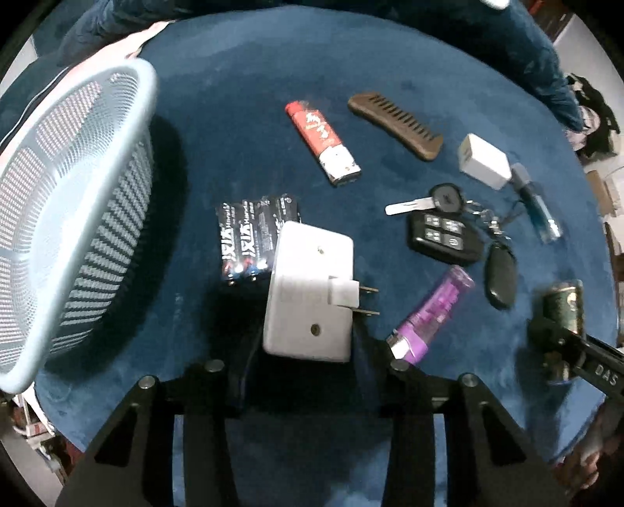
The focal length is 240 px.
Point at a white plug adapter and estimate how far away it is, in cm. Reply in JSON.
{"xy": [310, 296], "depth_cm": 10.6}
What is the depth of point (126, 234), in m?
0.096
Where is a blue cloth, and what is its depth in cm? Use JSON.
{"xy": [242, 129], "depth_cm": 16.3}
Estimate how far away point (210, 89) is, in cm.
17.9
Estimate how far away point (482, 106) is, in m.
0.227
